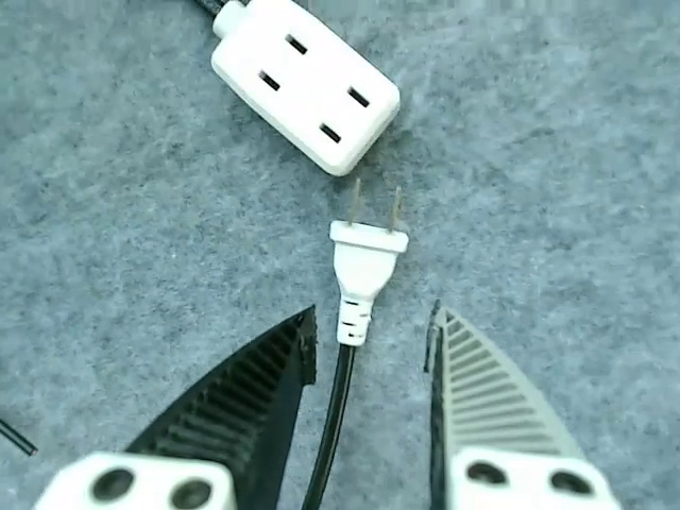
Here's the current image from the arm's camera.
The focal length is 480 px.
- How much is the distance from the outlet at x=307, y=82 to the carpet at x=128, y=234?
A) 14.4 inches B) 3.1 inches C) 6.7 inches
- B)
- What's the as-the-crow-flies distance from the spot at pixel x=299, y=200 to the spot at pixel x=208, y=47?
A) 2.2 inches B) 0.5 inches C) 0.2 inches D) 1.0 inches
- A)
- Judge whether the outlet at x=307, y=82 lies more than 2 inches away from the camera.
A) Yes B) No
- A)
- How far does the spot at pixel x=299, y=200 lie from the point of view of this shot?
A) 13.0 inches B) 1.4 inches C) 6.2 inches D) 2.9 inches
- C)
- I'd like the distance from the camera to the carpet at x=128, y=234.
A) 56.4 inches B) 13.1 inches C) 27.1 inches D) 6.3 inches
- D)
